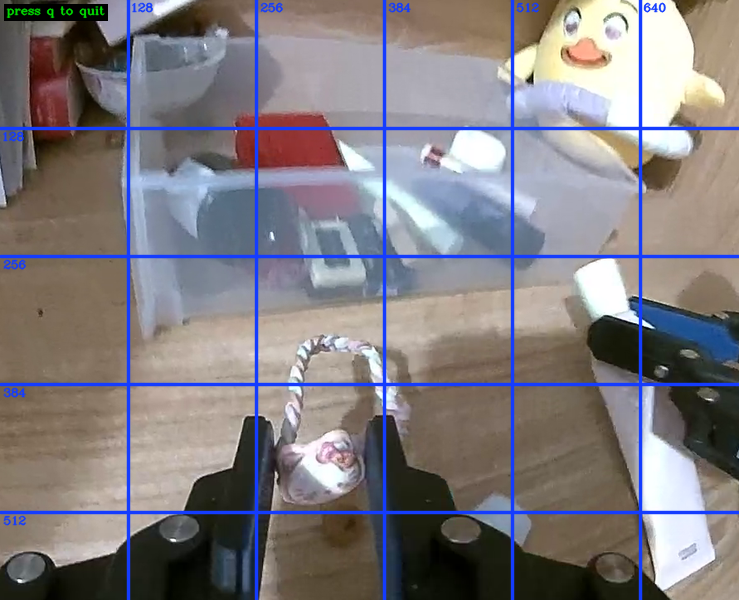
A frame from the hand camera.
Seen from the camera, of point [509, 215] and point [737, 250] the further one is point [737, 250].
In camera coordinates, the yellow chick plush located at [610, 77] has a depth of 343 mm.
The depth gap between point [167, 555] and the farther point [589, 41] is 286 mm.
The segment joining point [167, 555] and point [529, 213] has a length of 208 mm.
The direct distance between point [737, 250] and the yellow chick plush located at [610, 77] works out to 193 mm.
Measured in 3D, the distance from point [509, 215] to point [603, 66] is 228 mm.
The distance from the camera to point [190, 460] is 165 mm.
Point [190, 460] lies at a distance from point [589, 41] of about 408 mm.
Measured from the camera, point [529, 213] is 227 mm away.
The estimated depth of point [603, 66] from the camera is 346 mm.
